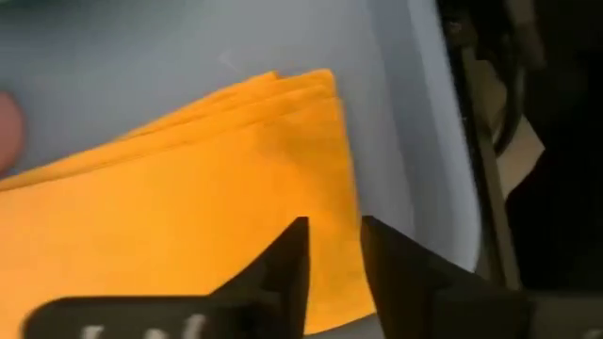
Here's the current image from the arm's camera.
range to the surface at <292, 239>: 3.3 in
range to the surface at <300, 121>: 5.2 in
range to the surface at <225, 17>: 5.5 in
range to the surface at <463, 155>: 4.8 in
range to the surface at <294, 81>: 5.2 in
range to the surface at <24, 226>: 5.7 in
